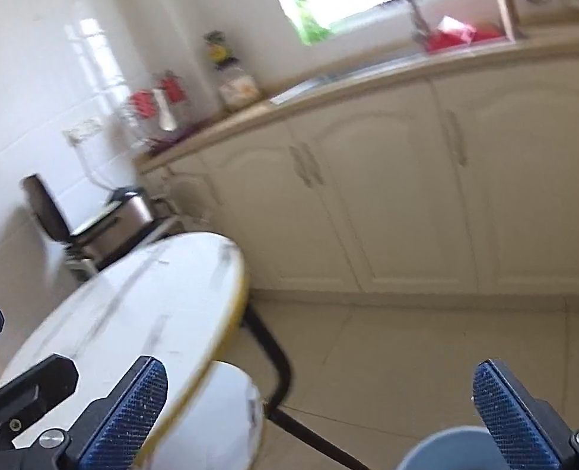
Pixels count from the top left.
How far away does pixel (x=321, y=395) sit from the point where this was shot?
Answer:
Roughly 106.9 cm from the viewpoint.
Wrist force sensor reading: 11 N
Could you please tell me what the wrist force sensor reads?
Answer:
11 N
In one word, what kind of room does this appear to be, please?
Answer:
Kitchen
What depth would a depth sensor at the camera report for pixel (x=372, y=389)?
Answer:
Around 101.3 cm.
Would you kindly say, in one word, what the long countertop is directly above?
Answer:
Cabinets
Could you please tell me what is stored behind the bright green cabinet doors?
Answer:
The cabinet doors are actually cream, and they are closed, so what is behind them can't be seen.
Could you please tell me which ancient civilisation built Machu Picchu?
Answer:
The Inca
